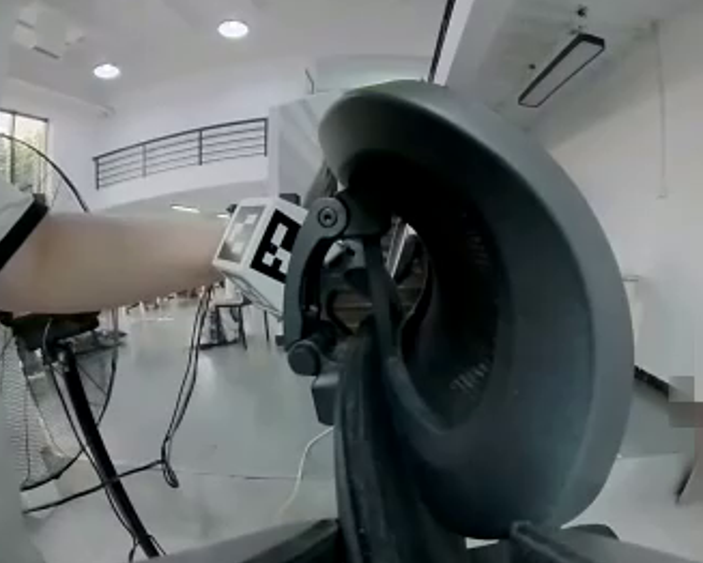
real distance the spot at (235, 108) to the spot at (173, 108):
136 cm
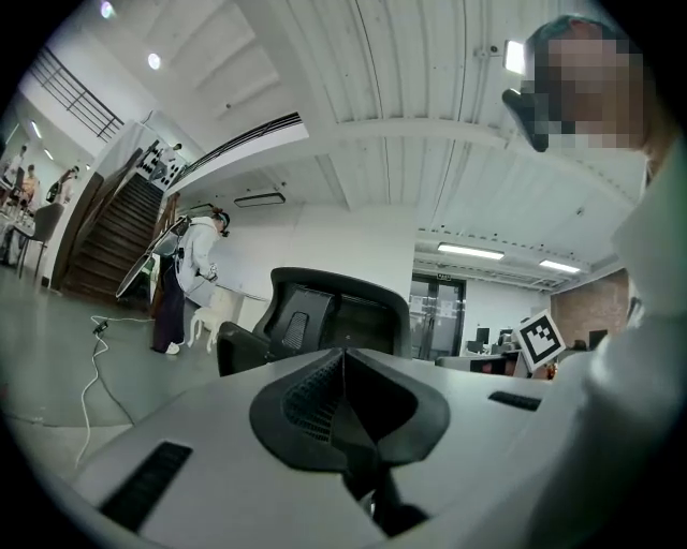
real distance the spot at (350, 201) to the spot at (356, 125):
106 cm
